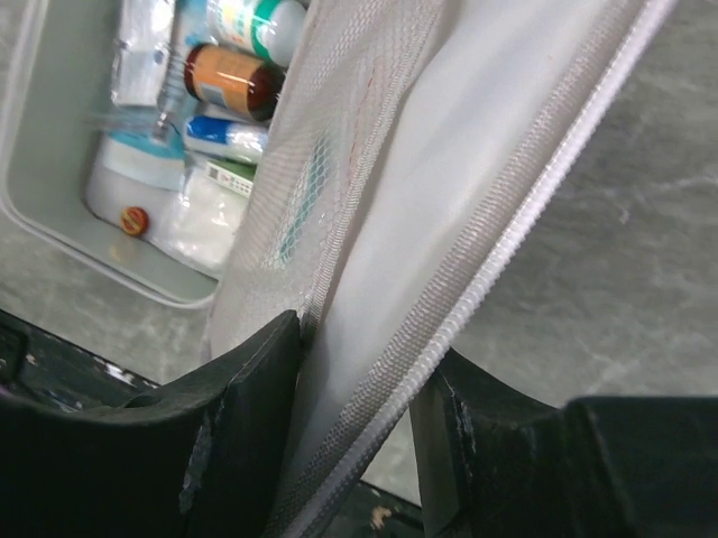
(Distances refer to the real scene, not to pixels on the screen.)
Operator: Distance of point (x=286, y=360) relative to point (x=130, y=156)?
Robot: 360mm.
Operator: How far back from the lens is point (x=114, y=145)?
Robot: 404mm.
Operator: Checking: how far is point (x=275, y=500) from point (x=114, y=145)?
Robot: 402mm.
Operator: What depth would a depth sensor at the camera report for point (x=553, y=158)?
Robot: 94mm.
